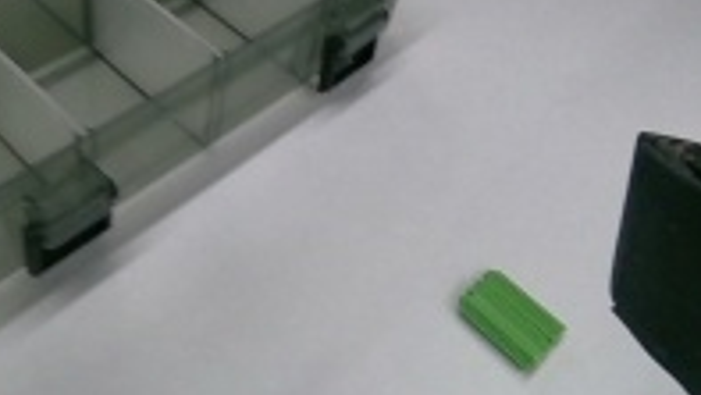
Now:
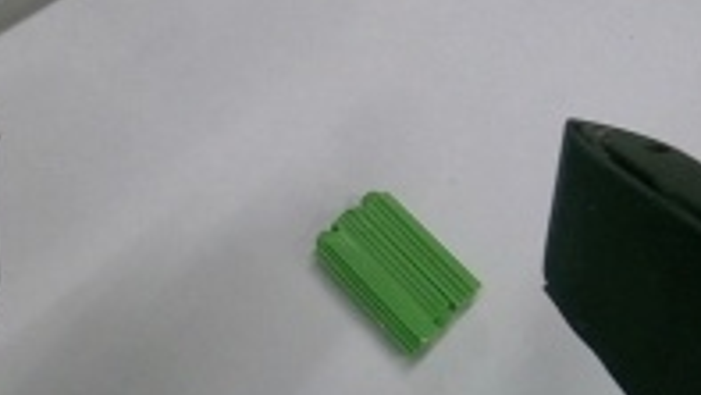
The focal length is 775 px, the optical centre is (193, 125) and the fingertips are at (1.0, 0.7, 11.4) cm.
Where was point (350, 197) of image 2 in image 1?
[475, 273]
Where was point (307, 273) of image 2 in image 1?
[454, 321]
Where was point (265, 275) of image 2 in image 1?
[427, 323]
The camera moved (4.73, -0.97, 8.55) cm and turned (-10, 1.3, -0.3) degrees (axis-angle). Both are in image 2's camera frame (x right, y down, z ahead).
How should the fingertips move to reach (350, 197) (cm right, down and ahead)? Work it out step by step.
Match in image 1: (475, 273)
Lens distortion: small
Without the rotation = (475, 273) rotated by (10, -1.3, 0.3) degrees = (450, 137)
Disparity in x = 450 - 350 = 100 px
Pixels from centre = 450 - 193 = 257 px
Depth = (focal length · move right - pixels from centre · move ahead) / disparity = (775 · 4.73 - 257 · 8.55) / 100 = (3665.75 - 2197.35) / 100 = 1468.4 / 100 = 14.7 cm
Right of the camera = (x - centre x) · depth / focal length = (350 - 193) · 14.7 / 775 = 3.0 cm
Down from the camera = (y - centre y) · depth / focal length = (197 - 125) · 14.7 / 775 = 1.4 cm
From the fingertips = (right, down, depth) - fingertips = (3.0, 1.4, 14.7) - (1.0, 0.7, 11.4) = (2.0, 0.7, 3.3) cm
If I closed now, would that point be between the fingertips? no
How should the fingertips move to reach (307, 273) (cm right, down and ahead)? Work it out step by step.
Match in image 1: (454, 321)
Lens distortion: small
Without the rotation = (454, 321) rotated by (10, -1.3, 0.3) degrees = (427, 182)
Disparity in x = 427 - 307 = 120 px
Pixels from centre = 427 - 193 = 234 px
Depth = (focal length · move right - pixels from centre · move ahead) / disparity = (775 · 4.73 - 234 · 8.55) / 120 = (3665.75 - 2000.7) / 120 = 1665.05 / 120 = 13.9 cm
Right of the camera = (x - centre x) · depth / focal length = (307 - 193) · 13.9 / 775 = 2.0 cm
Down from the camera = (y - centre y) · depth / focal length = (273 - 125) · 13.9 / 775 = 2.7 cm
From the fingertips = (right, down, depth) - fingertips = (2.0, 2.7, 13.9) - (1.0, 0.7, 11.4) = (1.0, 2.0, 2.5) cm
If I closed now, would that point be between the fingertips? no
